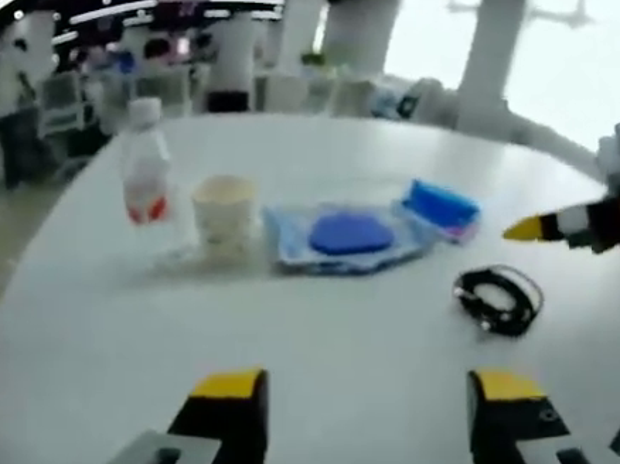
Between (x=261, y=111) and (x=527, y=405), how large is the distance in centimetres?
313.3

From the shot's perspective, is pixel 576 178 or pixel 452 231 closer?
pixel 452 231

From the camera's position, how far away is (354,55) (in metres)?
4.625

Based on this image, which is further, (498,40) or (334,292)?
(498,40)

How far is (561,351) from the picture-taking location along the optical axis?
0.227 m

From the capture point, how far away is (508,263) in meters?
0.368

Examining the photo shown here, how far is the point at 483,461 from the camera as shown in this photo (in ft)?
0.183

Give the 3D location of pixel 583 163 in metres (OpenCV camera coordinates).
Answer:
(2.019, -0.577, 1.524)

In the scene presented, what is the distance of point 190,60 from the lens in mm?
2534

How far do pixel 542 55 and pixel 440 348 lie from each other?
2898 millimetres

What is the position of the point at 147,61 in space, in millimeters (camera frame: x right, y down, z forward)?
(-1222, -1209, 1678)

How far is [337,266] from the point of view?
324 millimetres

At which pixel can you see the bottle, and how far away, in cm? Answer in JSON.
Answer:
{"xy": [145, 180], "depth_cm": 24.4}

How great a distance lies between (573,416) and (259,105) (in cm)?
314.5

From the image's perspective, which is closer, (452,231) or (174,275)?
(174,275)

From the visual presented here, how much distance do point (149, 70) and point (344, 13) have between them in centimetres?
464.4

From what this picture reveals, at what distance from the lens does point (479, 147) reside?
1.060 metres

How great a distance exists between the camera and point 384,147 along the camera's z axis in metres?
0.776
